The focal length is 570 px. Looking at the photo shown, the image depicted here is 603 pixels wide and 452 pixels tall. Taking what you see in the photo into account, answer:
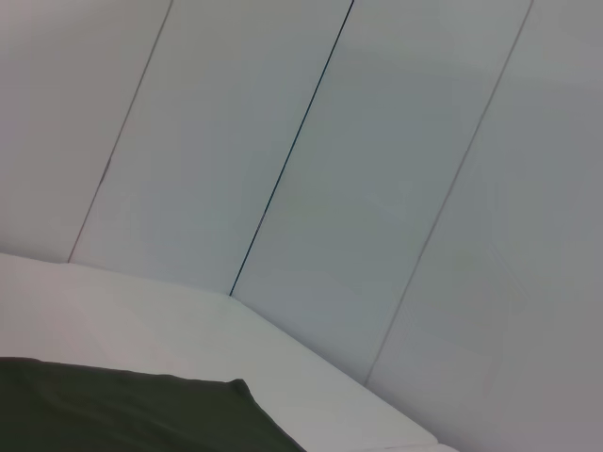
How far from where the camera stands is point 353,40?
4.121 ft

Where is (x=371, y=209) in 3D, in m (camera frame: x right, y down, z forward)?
(0.153, -0.042, 1.146)

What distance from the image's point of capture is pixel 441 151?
1083mm

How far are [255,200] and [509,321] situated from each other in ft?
1.94

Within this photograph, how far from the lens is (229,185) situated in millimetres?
1212

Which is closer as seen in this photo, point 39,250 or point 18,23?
point 18,23

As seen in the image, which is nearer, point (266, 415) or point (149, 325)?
point (266, 415)

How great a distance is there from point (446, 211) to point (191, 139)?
19.68 inches

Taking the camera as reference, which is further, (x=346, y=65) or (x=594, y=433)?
(x=346, y=65)

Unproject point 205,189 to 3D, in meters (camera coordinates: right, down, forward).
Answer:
(-0.183, -0.083, 1.173)

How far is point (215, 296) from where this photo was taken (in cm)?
124.6

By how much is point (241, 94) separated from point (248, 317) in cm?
45.6

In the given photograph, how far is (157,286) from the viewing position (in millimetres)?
1109

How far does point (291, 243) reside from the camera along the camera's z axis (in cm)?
124.5

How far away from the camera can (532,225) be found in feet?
3.13

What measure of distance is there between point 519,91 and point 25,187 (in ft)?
2.78

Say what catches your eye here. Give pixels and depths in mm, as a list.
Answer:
- pale panelled wall [330,169]: 1224 mm

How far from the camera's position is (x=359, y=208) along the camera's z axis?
116.3 cm
